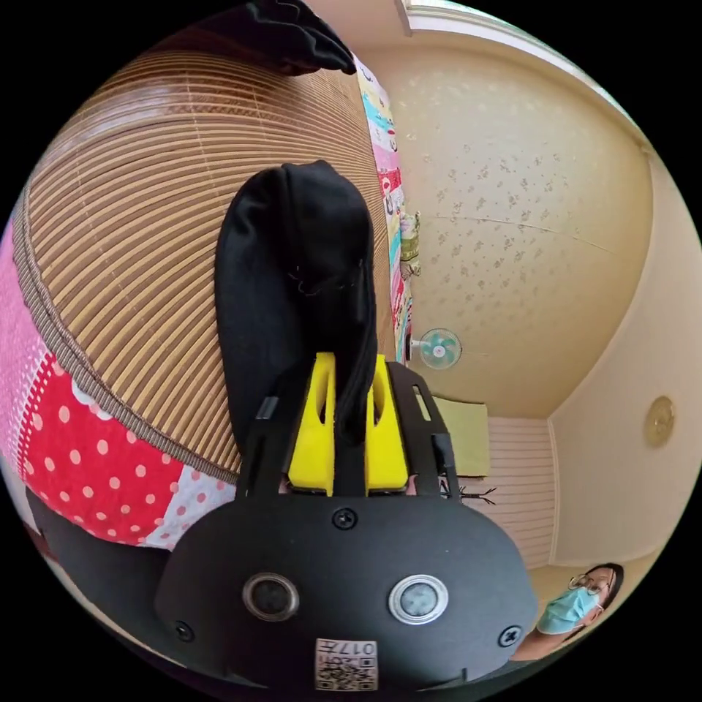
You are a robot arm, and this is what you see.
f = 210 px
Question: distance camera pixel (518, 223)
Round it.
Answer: 1.1 meters

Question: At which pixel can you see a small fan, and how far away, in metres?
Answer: (439, 349), 1.9 meters

